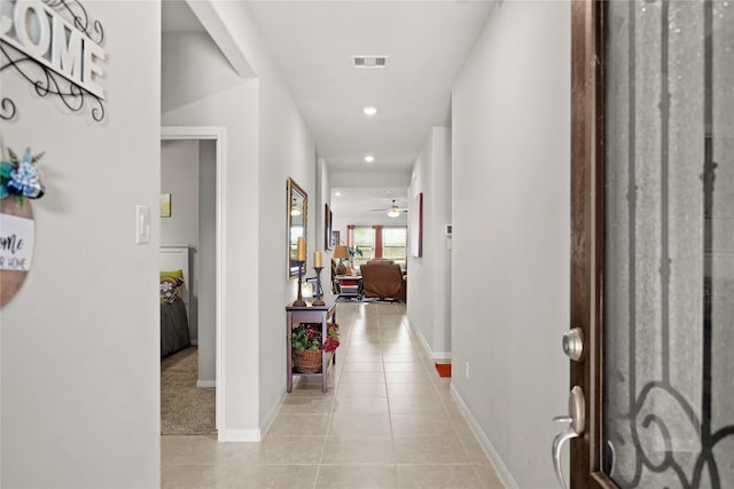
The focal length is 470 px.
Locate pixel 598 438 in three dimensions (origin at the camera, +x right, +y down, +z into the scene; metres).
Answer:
(0.44, 0.37, 0.89)

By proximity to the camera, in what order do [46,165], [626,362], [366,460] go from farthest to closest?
[366,460], [46,165], [626,362]

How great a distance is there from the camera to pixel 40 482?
101 centimetres

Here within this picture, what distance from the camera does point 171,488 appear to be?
7.73 feet

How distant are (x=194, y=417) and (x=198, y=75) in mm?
2363

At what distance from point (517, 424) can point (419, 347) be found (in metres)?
3.59

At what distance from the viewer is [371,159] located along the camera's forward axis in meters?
7.47

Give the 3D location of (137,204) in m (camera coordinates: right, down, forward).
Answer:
(-0.69, -0.12, 1.41)

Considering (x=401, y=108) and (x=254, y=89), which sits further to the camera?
(x=401, y=108)

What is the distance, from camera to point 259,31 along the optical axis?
3.02m

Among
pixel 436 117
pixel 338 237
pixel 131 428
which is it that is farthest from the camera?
pixel 338 237

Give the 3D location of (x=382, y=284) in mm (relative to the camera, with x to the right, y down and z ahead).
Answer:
(356, 923, 10719)

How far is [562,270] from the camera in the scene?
67.1 inches

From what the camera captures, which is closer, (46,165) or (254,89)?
(46,165)

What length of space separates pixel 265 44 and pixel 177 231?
3.28 metres

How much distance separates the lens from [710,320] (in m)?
0.70

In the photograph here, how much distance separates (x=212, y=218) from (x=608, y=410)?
3707 mm

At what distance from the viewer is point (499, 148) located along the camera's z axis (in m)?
2.56

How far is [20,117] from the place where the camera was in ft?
3.12

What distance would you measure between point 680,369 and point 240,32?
8.50 ft

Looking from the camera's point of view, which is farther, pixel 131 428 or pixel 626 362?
pixel 131 428

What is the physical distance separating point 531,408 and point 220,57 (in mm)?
2687

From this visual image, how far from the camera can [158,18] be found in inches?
61.5
